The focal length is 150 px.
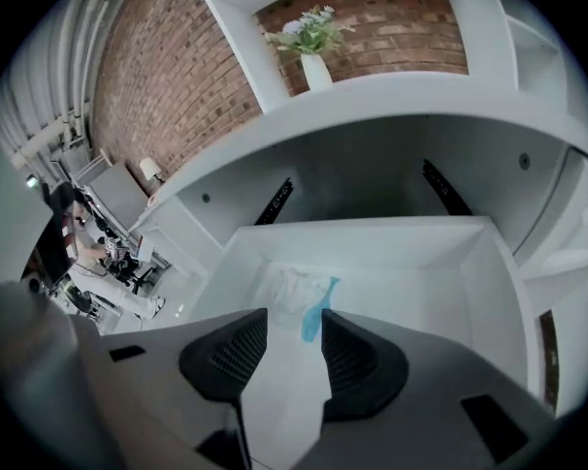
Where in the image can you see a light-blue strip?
[315,320]

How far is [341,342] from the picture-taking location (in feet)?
0.25

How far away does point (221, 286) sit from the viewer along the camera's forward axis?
7.35 inches

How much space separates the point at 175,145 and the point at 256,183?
3.764 feet

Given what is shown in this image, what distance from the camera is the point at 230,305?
0.632 ft

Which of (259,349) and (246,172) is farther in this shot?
(246,172)

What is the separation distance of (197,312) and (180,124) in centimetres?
119.1

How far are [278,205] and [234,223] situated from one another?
14.4 cm

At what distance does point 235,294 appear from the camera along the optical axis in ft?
0.66

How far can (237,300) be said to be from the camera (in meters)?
0.20

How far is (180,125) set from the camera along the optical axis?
70.5 cm

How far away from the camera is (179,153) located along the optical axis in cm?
88.6

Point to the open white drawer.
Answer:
(483,281)

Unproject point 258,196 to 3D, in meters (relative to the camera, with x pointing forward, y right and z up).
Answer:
(0.304, -0.076, 0.083)

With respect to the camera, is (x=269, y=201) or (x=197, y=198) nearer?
(x=197, y=198)

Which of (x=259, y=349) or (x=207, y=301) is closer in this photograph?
(x=259, y=349)

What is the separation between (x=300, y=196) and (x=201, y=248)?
0.62 metres

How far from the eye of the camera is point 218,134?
719 millimetres

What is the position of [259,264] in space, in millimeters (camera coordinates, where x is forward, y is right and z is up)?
(245, -59, -50)
